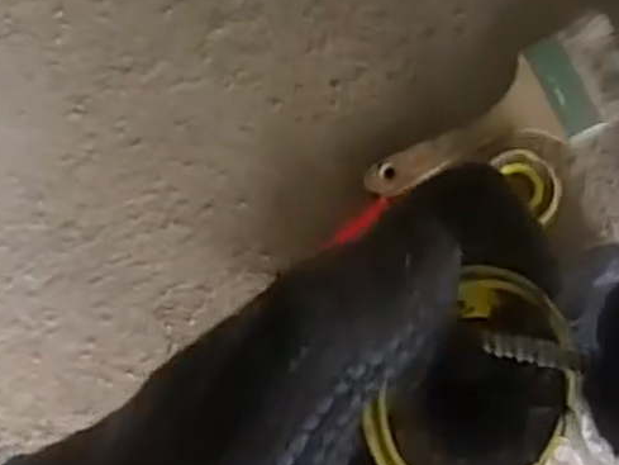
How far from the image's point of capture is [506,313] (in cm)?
21.8

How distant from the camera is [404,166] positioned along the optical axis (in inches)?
24.75

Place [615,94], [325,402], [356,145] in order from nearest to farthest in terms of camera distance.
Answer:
[325,402]
[615,94]
[356,145]

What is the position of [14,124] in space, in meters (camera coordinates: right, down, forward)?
(-0.214, -0.081, 0.692)

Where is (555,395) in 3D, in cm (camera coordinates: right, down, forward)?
(6.0, 3.9, 22.3)

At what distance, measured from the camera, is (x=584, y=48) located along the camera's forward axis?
1.943ft

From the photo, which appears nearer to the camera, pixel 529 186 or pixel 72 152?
pixel 529 186

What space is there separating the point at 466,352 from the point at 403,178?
1.369ft

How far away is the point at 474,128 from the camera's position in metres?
0.614

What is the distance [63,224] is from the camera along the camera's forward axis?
0.684 m

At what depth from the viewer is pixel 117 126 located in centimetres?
67.7

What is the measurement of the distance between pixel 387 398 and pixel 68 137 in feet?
1.709

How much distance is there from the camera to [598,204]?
1.985 feet

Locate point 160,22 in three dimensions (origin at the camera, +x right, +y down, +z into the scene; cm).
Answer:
(-10.8, -15.3, 66.7)

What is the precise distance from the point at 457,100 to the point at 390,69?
53 mm

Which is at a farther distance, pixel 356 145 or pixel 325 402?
pixel 356 145

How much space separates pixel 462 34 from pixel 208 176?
0.208 m

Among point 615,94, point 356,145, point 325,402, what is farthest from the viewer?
point 356,145

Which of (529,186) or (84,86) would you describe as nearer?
(529,186)

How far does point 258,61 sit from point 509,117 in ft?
0.600

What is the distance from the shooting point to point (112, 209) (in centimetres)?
67.7

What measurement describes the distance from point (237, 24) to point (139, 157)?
0.119 meters

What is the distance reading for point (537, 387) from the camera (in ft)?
0.729
